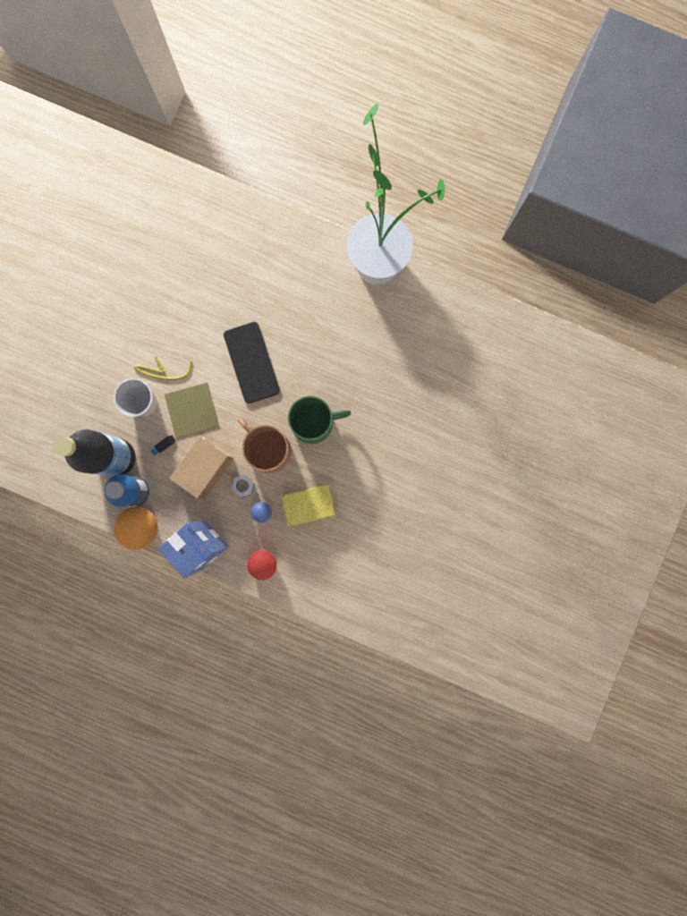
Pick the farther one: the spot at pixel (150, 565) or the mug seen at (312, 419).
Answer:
spot at pixel (150, 565)
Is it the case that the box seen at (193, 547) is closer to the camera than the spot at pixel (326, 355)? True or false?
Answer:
True.
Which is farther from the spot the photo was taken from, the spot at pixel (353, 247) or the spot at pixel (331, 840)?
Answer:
spot at pixel (331, 840)
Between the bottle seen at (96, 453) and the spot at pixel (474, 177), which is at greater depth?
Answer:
spot at pixel (474, 177)
